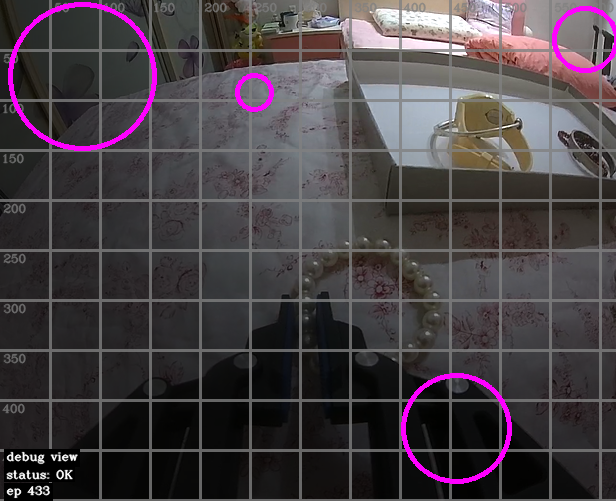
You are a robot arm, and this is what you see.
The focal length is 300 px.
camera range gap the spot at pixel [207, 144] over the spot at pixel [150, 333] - 3.6 inches
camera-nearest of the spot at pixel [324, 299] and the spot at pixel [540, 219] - The spot at pixel [324, 299]
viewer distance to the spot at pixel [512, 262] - 5.2 inches
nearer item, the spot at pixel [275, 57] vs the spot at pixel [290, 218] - The spot at pixel [290, 218]
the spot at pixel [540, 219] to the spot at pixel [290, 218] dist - 6.4 inches
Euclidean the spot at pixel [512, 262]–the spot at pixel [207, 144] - 9.1 inches
